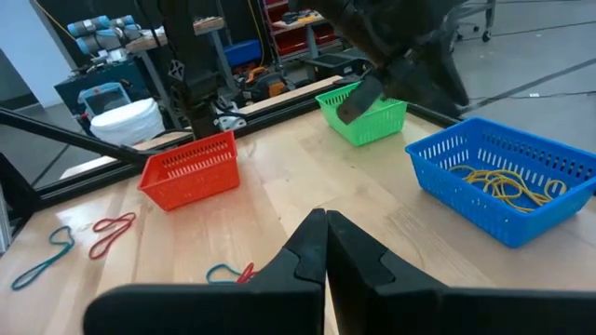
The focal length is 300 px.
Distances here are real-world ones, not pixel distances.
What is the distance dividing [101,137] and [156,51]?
34.37 inches

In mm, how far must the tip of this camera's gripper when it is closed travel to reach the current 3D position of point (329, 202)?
291

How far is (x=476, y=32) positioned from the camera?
3.861 m

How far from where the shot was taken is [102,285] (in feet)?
1.195

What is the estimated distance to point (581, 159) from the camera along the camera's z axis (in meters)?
0.280

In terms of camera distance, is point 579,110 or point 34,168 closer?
point 579,110

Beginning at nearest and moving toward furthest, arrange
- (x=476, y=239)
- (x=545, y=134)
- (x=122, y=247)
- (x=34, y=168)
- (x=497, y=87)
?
(x=476, y=239), (x=122, y=247), (x=545, y=134), (x=497, y=87), (x=34, y=168)

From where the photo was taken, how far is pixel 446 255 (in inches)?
11.40

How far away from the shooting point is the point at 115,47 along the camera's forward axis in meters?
2.409

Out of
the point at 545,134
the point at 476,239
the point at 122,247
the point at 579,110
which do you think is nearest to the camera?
the point at 476,239

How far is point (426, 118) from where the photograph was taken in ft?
1.716

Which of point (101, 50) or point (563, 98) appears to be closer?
point (563, 98)

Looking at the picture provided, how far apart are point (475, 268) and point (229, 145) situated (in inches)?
16.59

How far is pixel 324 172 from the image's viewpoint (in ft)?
1.510

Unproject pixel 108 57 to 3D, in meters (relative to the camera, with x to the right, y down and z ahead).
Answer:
(-1.549, -0.902, 2.414)

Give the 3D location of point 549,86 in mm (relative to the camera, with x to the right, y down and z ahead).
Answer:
(1917, -635, 2291)

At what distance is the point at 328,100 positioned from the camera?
1.916 feet

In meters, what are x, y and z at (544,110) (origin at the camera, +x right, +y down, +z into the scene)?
(1.667, -0.399, 2.037)

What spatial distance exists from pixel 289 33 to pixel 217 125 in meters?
3.990

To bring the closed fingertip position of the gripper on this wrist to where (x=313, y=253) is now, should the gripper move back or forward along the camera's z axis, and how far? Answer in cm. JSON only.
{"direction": "back", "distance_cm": 3.8}

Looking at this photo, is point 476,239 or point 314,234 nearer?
point 314,234

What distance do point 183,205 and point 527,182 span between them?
45.9 centimetres

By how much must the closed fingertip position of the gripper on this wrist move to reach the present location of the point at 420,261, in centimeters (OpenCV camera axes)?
(10.6, 7.1, 18.2)

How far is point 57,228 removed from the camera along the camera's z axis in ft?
1.655

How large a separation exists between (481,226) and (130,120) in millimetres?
2292

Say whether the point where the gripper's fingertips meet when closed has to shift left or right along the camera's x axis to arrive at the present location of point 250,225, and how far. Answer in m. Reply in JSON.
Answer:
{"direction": "left", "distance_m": 0.075}

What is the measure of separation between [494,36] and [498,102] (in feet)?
6.472
